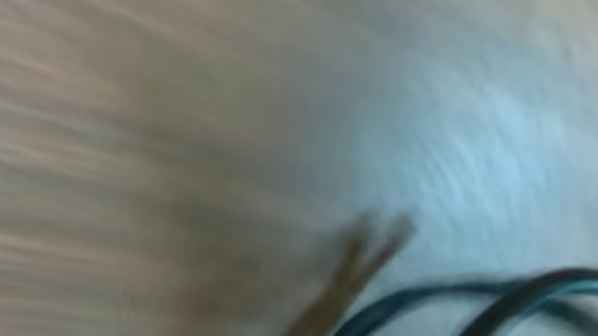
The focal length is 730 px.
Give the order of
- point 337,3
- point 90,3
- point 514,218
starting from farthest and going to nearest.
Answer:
point 514,218, point 337,3, point 90,3

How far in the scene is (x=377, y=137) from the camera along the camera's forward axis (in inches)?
7.09

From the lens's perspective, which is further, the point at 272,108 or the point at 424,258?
the point at 424,258

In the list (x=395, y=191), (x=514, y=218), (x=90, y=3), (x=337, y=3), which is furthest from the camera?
(x=514, y=218)

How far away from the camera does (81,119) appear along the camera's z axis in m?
0.15

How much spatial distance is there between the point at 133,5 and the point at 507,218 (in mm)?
119

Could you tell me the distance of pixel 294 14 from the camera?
6.38 inches

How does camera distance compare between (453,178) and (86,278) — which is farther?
(453,178)

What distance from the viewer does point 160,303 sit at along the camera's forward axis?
169mm

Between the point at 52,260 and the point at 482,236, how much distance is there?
113mm

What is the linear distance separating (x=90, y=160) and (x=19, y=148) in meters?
0.01

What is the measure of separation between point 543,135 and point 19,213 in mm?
137

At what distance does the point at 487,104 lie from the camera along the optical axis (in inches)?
7.54

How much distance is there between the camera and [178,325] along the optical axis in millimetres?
172

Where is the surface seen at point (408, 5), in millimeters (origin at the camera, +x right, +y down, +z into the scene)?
(27, -39, 173)

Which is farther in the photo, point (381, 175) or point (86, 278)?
point (381, 175)

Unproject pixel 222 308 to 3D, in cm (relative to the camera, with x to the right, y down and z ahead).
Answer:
(-1.7, 3.3, 17.5)

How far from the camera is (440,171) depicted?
0.19 meters

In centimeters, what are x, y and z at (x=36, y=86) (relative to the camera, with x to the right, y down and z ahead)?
(-4.9, -1.5, 14.5)

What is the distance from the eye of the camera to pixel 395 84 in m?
0.18

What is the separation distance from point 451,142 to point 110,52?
0.290 feet

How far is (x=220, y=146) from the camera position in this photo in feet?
0.54

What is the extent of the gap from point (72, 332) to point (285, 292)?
4.9 cm
